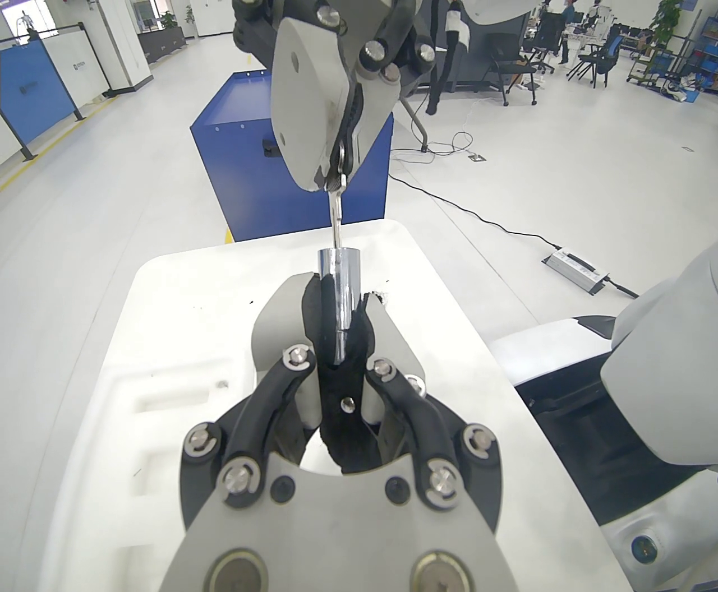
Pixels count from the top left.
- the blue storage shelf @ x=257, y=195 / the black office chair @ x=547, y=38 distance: 227 inches
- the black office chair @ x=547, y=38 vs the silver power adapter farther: the black office chair
